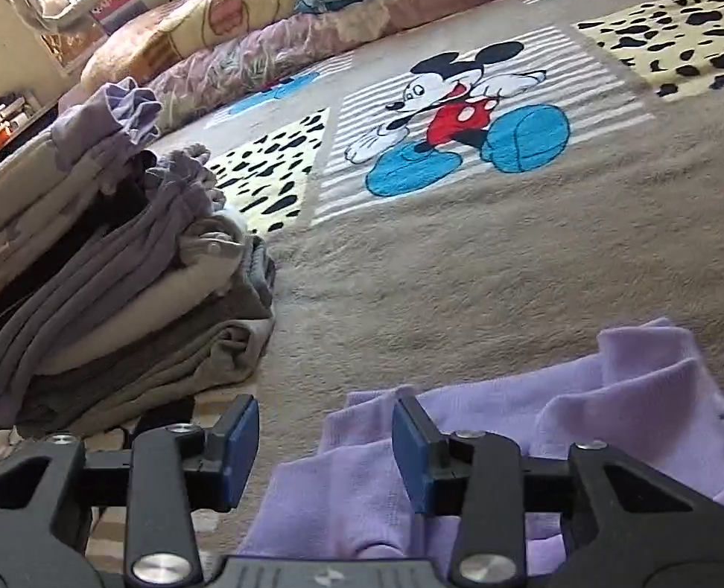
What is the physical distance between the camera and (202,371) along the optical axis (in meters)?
0.352

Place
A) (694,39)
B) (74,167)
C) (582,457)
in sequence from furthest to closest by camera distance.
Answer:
(694,39) > (74,167) > (582,457)

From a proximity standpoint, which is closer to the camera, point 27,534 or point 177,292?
point 27,534

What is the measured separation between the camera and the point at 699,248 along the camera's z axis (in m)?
0.260

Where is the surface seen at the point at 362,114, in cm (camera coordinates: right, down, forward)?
(0.2, -21.4, 64.0)

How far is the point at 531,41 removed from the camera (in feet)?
1.963

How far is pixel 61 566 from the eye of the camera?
0.051 meters

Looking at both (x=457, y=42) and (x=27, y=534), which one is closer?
(x=27, y=534)

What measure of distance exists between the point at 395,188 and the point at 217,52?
78.3 centimetres

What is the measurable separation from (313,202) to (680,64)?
36.7 centimetres

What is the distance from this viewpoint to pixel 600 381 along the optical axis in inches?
8.83

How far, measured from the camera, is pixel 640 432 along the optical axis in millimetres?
181

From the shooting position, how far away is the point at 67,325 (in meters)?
0.346

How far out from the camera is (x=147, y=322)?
0.358 m

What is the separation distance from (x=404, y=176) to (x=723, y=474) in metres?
0.366

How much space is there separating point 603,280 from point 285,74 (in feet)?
2.796

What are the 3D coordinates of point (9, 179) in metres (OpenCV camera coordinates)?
(-0.242, -0.079, 0.321)

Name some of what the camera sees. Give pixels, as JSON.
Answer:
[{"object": "cuffs", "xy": [631, 372]}]
